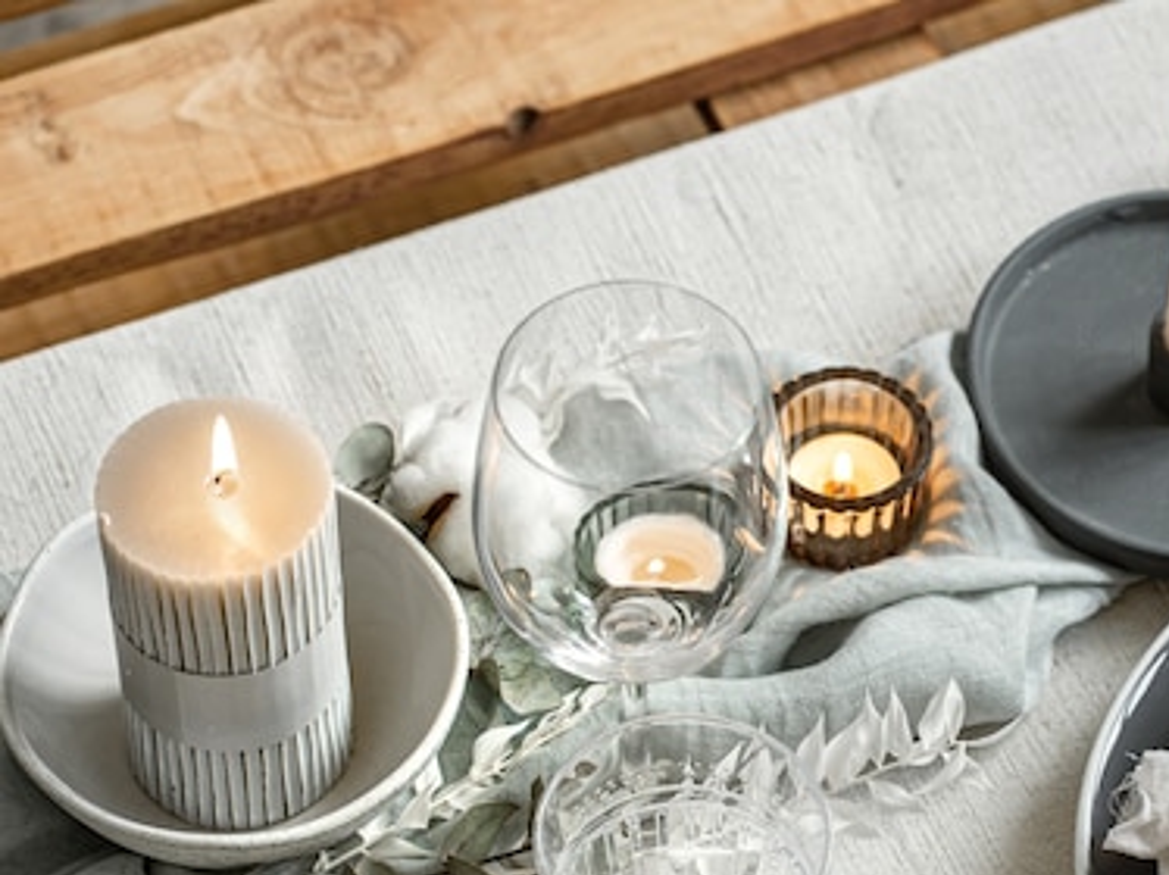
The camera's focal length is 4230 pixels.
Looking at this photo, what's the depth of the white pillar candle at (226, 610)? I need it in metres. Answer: 1.25 meters.
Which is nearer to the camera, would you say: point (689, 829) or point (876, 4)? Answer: Point (689, 829).
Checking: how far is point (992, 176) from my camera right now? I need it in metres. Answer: 1.57 meters.
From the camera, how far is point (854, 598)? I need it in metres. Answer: 1.42 meters.
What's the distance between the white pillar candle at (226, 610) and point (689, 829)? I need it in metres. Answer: 0.17 meters.
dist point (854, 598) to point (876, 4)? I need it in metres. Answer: 0.30 meters.
